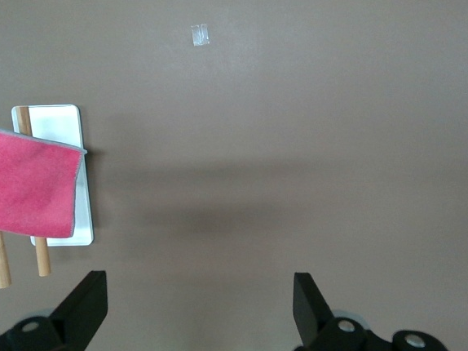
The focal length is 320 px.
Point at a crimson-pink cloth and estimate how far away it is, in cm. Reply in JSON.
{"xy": [17, 179], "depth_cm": 40.0}
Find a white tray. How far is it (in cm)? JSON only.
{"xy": [55, 122], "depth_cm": 51.0}
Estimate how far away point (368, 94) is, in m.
0.505
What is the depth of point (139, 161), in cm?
52.4
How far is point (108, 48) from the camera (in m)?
0.495
